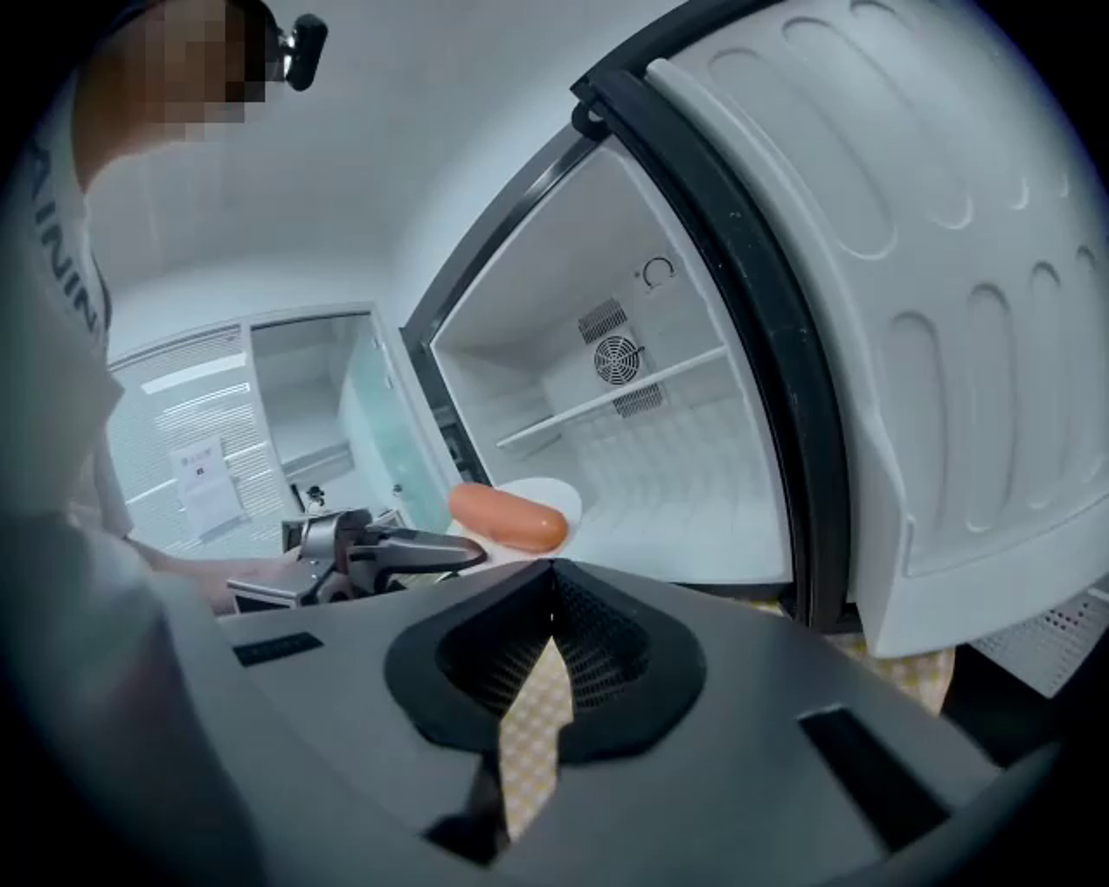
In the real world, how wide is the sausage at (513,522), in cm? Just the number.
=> 3.9
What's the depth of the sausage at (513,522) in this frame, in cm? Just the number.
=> 18.3
